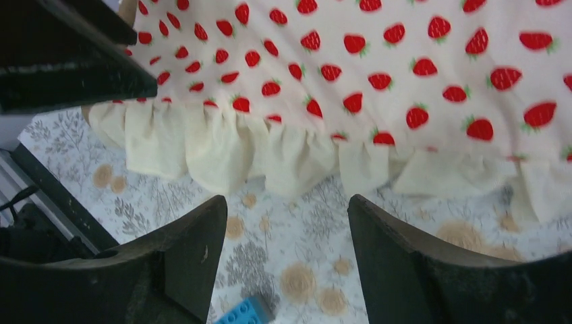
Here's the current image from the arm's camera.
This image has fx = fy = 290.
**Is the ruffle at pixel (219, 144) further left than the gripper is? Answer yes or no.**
Yes.

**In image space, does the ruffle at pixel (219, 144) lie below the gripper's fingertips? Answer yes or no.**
No.

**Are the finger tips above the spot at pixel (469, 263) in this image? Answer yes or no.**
Yes.

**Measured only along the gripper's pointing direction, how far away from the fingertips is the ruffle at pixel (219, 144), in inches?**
The ruffle at pixel (219, 144): 4.4 inches.

